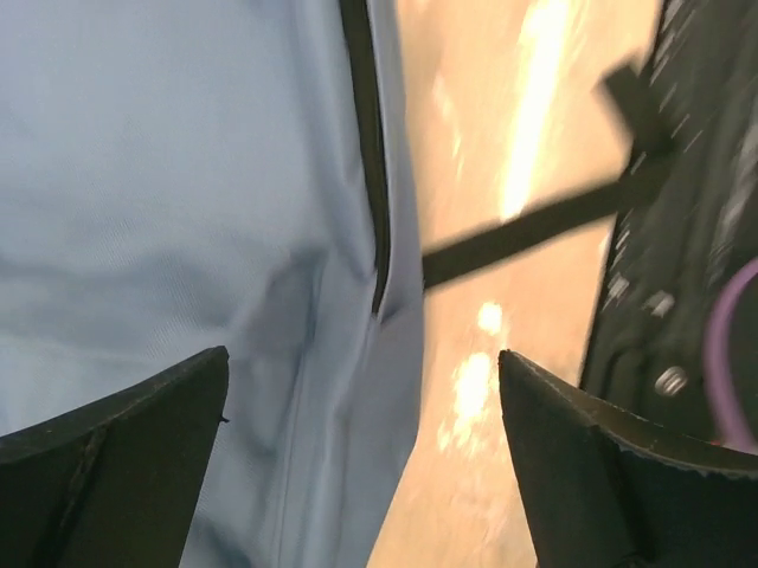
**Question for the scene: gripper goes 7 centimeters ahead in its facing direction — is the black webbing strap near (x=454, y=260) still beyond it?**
yes

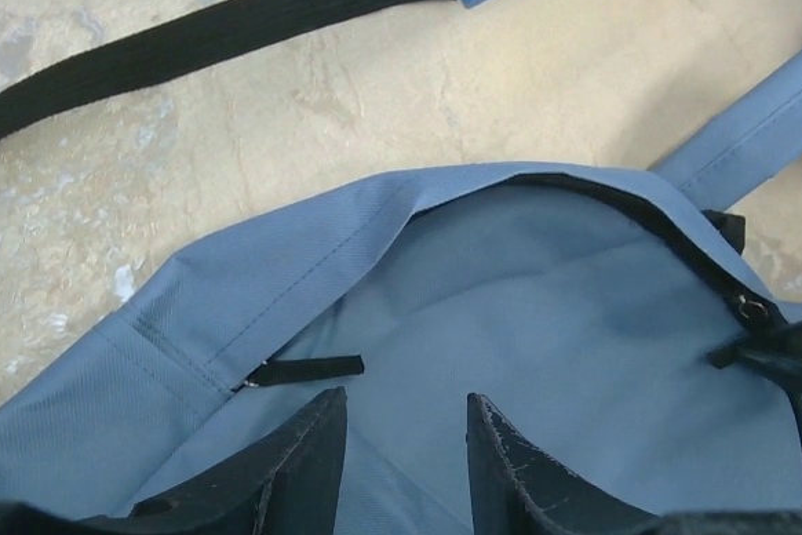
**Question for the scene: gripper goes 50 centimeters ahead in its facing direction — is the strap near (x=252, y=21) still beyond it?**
no

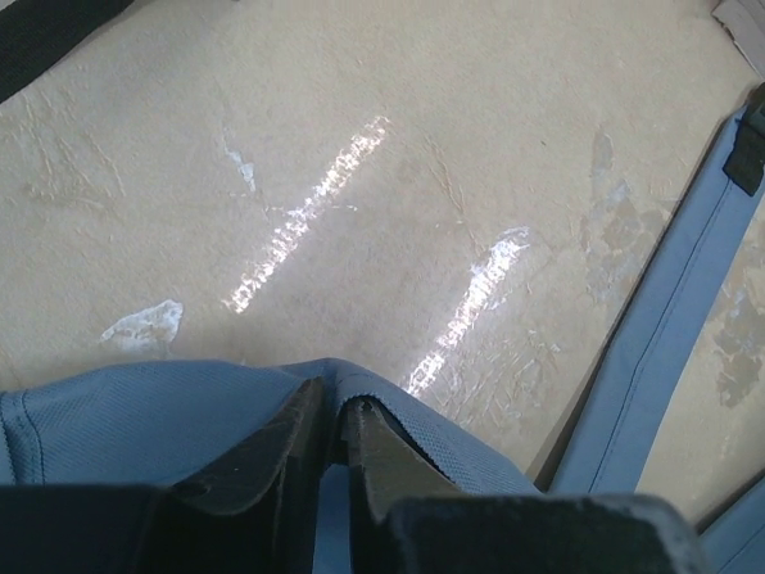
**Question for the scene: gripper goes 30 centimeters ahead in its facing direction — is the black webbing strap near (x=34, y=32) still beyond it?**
no

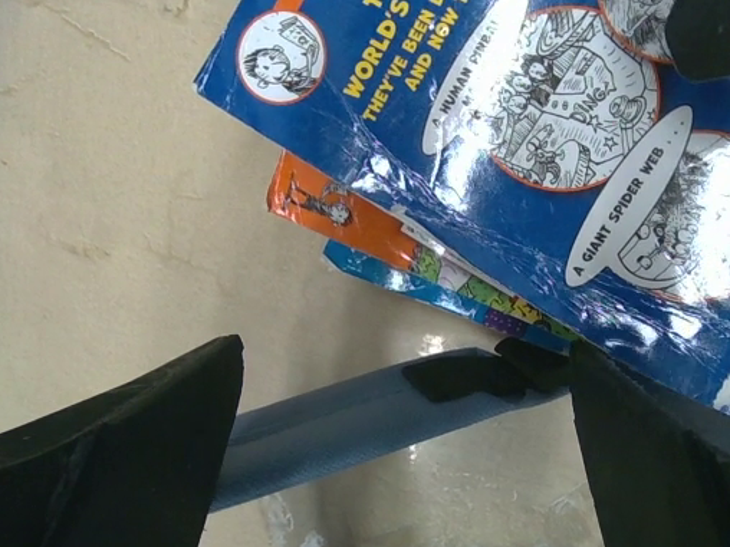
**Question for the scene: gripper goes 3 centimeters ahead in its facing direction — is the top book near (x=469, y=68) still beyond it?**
yes

